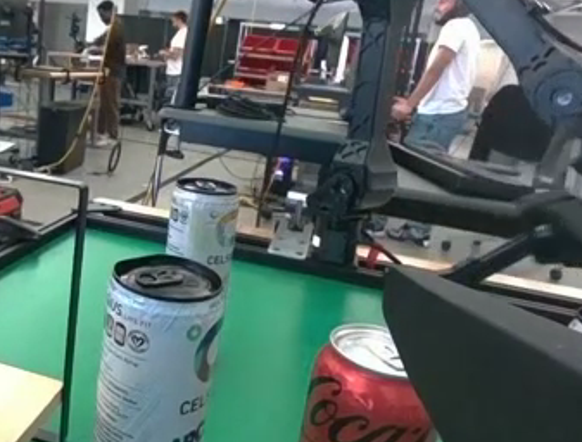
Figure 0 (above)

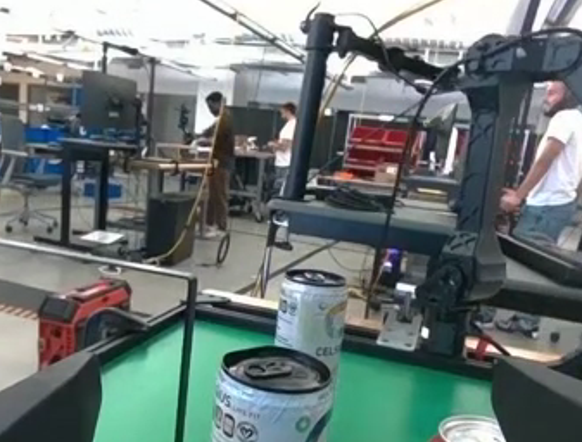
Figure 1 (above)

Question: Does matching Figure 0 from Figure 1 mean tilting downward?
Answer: Yes.

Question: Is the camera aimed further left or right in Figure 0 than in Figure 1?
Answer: Right.

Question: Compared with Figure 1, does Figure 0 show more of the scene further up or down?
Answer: Down.

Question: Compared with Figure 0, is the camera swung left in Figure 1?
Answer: Yes.

